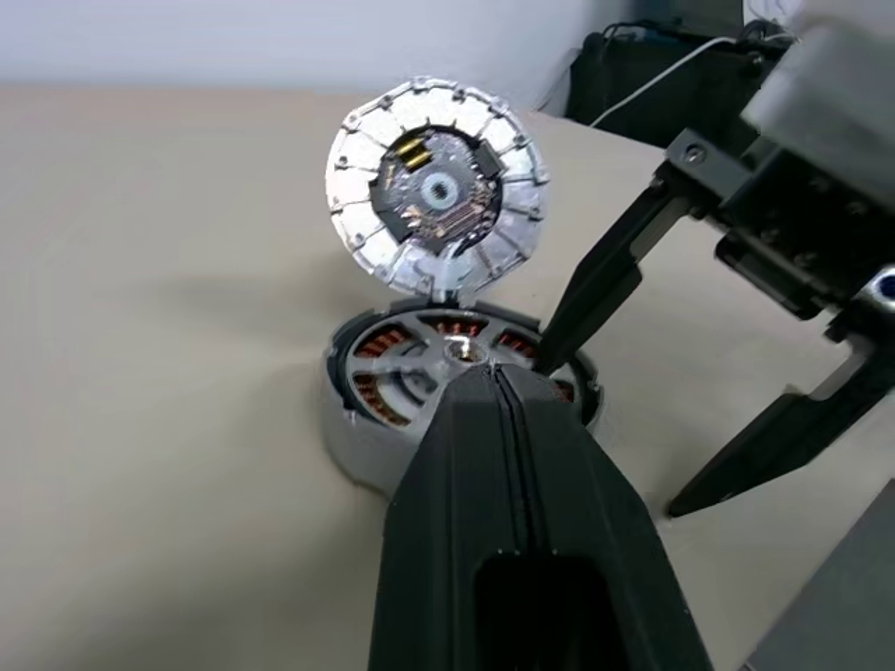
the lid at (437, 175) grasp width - 0.082 m
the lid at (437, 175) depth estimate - 0.214 m
